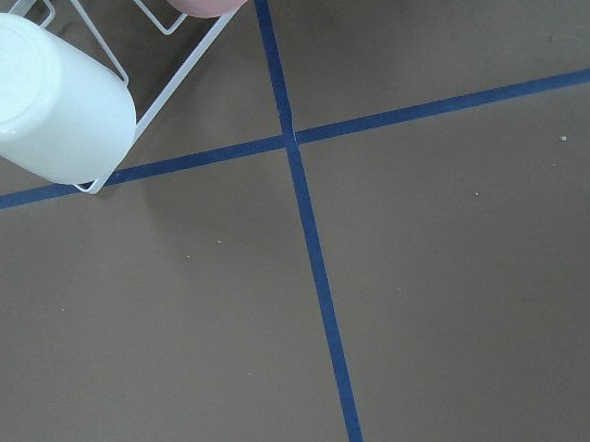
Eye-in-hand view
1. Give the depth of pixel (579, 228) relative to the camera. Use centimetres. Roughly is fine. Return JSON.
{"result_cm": 38}
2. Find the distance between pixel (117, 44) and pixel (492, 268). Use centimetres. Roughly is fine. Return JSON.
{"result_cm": 33}
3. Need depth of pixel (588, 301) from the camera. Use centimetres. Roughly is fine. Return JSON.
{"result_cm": 37}
